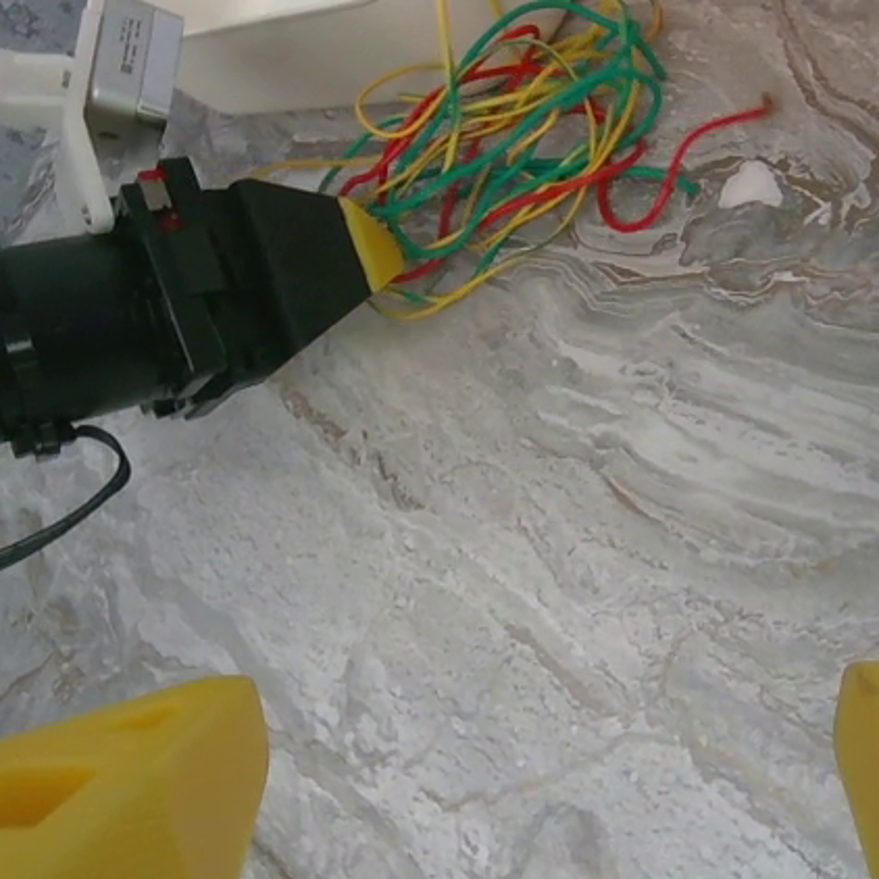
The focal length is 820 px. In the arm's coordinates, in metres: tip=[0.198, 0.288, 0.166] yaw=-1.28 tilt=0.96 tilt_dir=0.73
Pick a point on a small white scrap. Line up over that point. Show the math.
Small white scrap: at (752, 182)
Going straight down, the gripper lands at: (849, 717)
Offset right in the picture ≈ -0.003 m
Offset up in the picture ≈ 0.168 m
Picture right, in the arm's axes = (cos(yaw), sin(yaw)) = (cos(-1.28), sin(-1.28)) = (0.287, -0.958)
Picture up, in the arm's axes = (-sin(yaw), cos(yaw)) = (0.958, 0.287)
Move = offset right × picture right + offset up × picture up = -0.003 × (0.287, -0.958) + 0.168 × (0.958, 0.287) = (0.160, 0.051) m
New position = tip + move = (0.198, 0.288) + (0.160, 0.051) = (0.358, 0.339) m
Length of the move = √(0.160² + 0.051²) = 0.168 m
Already lined up (within 0.02 m)? 0.168 ≥ 0.02, so no
